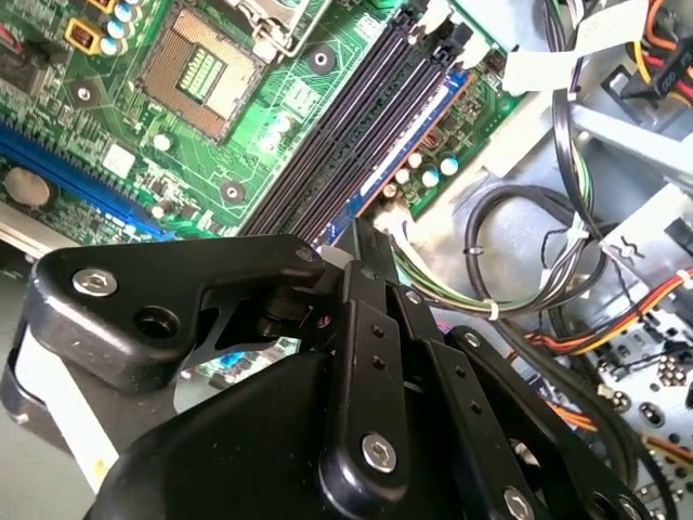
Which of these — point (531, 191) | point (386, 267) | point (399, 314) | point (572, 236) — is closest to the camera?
point (399, 314)

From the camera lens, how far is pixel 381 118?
0.190 metres

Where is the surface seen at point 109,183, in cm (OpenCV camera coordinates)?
(-11.6, -3.7, 21.0)

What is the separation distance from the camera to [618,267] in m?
0.181

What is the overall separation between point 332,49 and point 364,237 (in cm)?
9.1

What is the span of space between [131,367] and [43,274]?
0.069 ft

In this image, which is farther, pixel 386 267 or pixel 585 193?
pixel 585 193

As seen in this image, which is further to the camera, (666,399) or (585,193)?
(666,399)

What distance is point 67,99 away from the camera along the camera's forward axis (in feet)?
0.626

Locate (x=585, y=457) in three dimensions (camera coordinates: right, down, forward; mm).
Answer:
(49, 41, 87)

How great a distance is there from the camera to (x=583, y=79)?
0.190 metres

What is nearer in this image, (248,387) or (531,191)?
(248,387)

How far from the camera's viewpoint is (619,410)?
234mm

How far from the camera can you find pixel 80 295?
68 millimetres

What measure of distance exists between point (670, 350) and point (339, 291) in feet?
0.716

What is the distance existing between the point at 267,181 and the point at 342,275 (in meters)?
0.108

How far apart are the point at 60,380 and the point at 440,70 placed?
0.563ft

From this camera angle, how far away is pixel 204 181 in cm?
20.9

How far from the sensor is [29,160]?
0.194m

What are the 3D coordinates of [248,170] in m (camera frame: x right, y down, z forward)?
(-0.047, -0.043, 0.206)

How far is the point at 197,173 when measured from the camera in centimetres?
20.7

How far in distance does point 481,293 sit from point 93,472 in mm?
192

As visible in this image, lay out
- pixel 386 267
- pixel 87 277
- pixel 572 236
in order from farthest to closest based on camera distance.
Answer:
pixel 572 236 > pixel 386 267 > pixel 87 277
